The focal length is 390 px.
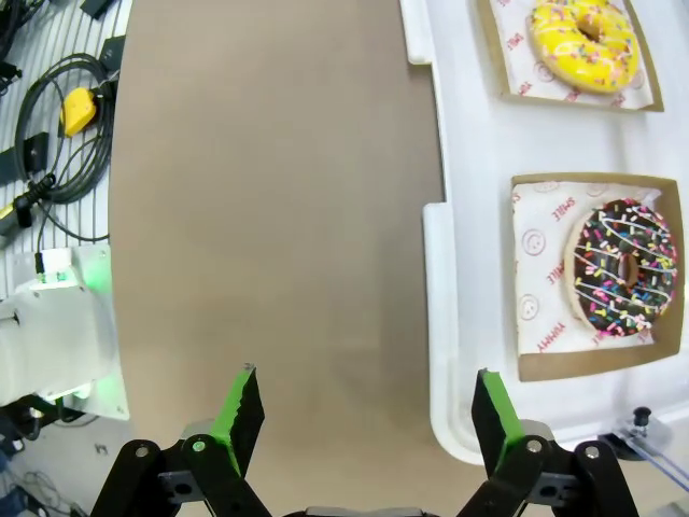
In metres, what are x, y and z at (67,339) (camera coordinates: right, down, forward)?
(-0.333, 0.086, 0.380)

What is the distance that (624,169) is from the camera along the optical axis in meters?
0.239

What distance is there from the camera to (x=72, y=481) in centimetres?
135.2

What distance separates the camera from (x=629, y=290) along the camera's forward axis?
0.210m

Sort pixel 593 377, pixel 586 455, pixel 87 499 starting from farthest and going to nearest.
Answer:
pixel 87 499
pixel 593 377
pixel 586 455

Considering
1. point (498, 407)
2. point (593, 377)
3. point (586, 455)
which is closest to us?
point (586, 455)

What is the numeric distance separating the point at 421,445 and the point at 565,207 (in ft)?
0.673

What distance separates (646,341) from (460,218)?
0.180 meters

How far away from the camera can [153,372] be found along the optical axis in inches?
11.67

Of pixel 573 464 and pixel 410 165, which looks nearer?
pixel 573 464

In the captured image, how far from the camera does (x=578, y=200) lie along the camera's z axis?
0.238 metres

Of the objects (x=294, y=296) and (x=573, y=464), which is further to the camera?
(x=294, y=296)

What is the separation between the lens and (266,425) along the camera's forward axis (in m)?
0.287

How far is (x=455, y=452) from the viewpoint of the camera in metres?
0.243

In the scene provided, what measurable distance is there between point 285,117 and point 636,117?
0.281 metres

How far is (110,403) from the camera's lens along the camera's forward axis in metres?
0.452

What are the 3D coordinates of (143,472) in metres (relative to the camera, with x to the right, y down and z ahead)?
(-0.050, 0.051, 0.079)

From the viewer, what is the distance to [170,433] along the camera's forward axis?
0.978 feet

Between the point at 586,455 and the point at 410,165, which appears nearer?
the point at 586,455

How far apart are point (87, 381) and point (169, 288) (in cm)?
27.2

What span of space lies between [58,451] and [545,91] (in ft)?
6.987

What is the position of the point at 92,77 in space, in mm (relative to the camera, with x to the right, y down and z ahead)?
(-371, -279, 438)

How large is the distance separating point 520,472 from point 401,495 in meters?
0.242
